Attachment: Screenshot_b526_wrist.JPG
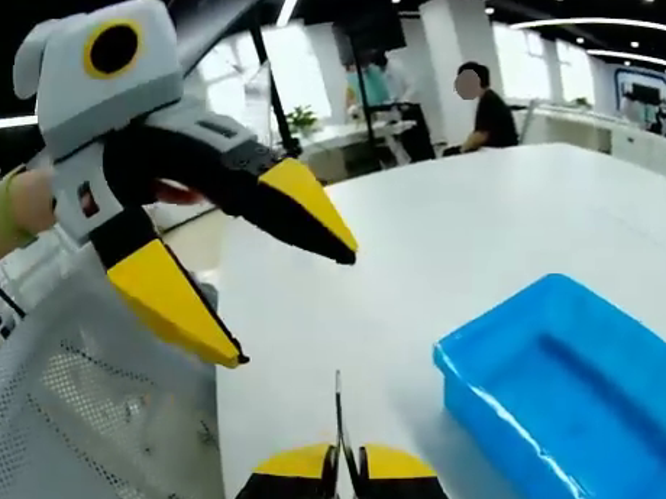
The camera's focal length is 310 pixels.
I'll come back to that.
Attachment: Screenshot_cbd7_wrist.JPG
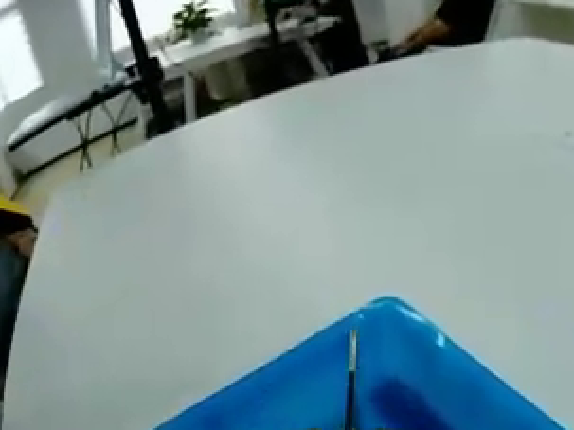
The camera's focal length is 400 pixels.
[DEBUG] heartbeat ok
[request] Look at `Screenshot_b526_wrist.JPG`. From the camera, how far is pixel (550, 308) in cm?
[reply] Depth: 18.0 cm.
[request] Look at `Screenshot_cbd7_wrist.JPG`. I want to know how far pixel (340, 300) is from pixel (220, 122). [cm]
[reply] About 47.9 cm, straight-line.
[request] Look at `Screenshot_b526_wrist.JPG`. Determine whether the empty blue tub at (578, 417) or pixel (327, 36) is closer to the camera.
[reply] Closer: the empty blue tub at (578, 417)
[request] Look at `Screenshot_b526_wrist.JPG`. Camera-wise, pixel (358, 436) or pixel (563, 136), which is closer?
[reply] Pixel (358, 436) is the nearer one.
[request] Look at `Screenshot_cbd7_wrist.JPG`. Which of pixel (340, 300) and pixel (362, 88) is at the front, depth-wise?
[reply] Pixel (340, 300) is closer.
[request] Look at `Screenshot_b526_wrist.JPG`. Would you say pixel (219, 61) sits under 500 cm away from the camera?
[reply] yes
